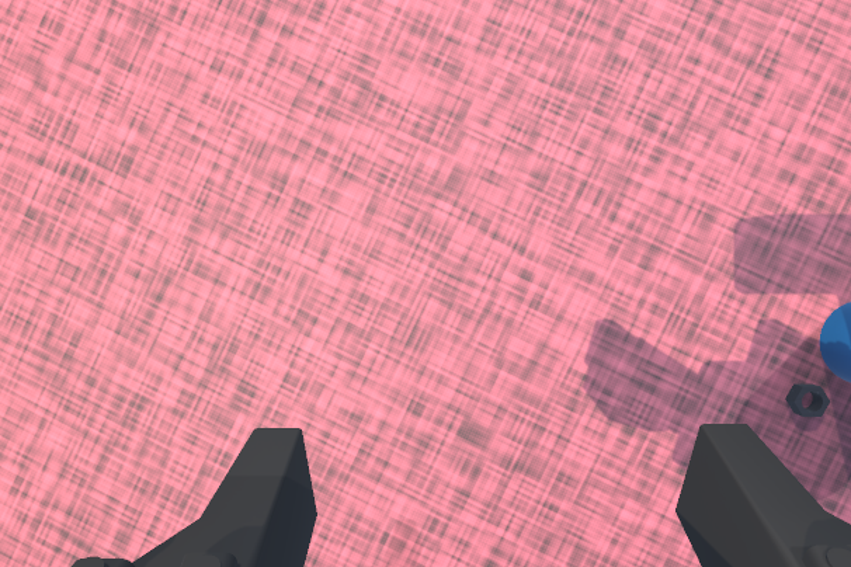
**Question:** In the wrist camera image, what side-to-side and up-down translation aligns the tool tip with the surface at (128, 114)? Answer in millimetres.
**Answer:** Left by 195 millimetres, up by 30 millimetres.

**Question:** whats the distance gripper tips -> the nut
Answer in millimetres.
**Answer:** 259 millimetres.

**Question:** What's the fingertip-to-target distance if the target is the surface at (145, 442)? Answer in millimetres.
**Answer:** 282 millimetres.

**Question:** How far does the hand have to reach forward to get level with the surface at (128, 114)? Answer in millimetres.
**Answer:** 246 millimetres.

